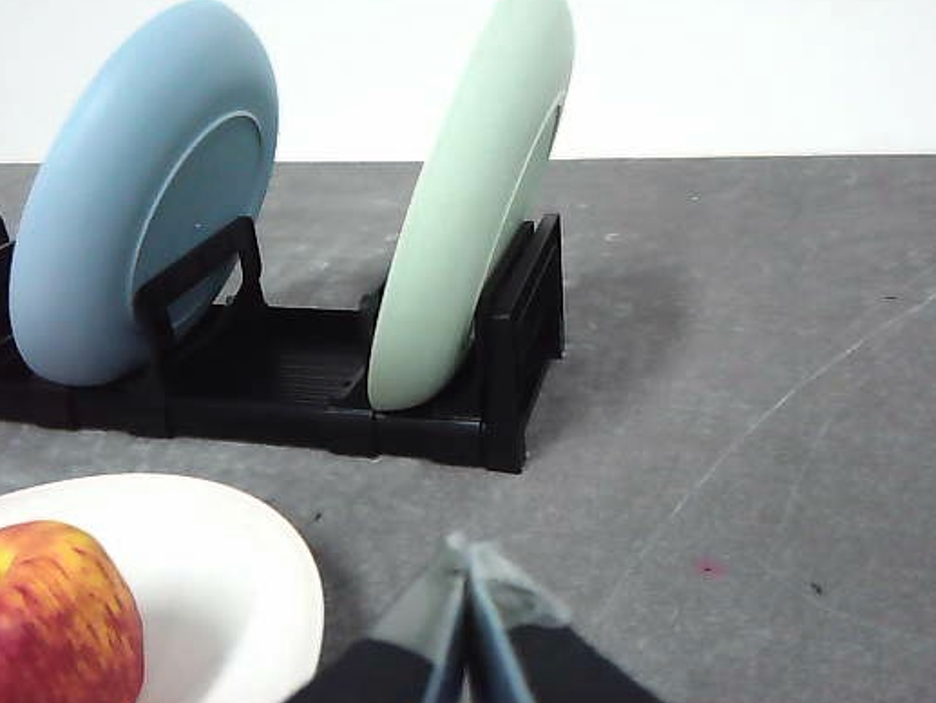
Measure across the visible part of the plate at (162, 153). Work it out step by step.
Real span ≈ 17.6 cm
Opposite edges: (20, 353), (256, 39)
Apparent span = sqrt((256 - 20)^2 + (353 - 39)^2) = 393 px
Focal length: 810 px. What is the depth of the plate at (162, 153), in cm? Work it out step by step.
Distance = focal length * real span / apparent span = 810 * 17.6 / 393 = 36.3 cm
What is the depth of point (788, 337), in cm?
44.1
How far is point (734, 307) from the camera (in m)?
0.48
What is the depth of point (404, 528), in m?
0.34
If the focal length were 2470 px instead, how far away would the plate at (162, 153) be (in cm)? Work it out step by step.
Distance = focal length * real span / apparent span = 2470 * 17.6 / 393 = 110.6 cm
